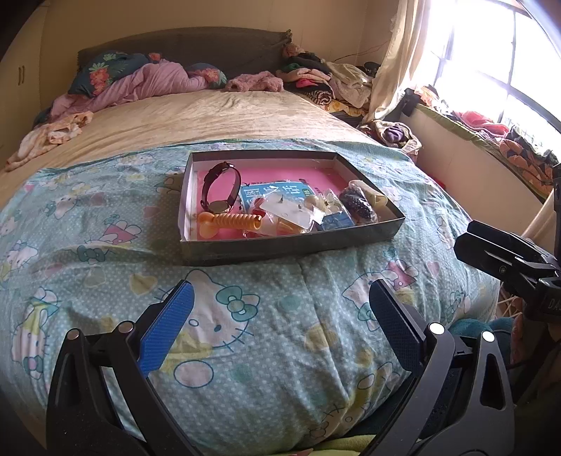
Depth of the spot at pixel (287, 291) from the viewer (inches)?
The distance from the camera to the spot at pixel (287, 291) comes out to 9 inches.
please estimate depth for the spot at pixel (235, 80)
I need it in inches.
The estimated depth of the spot at pixel (235, 80) from the camera is 48 inches.
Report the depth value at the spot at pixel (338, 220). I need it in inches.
From where the picture was taken, the spot at pixel (338, 220) is about 10 inches away.
